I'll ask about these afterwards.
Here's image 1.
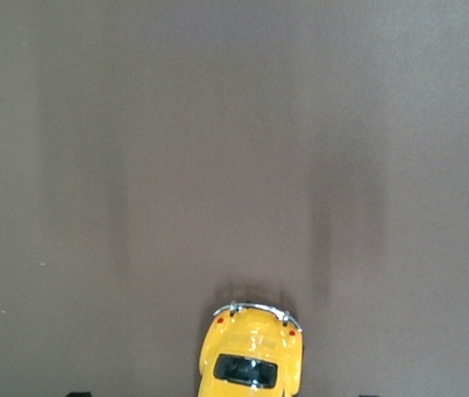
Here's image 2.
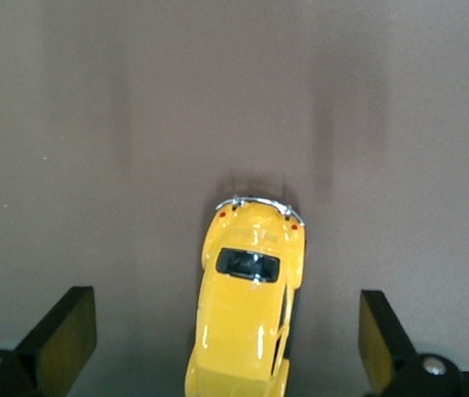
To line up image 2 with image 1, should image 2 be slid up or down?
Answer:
Down
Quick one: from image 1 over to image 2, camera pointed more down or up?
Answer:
Down
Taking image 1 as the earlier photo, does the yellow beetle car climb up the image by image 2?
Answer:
Yes
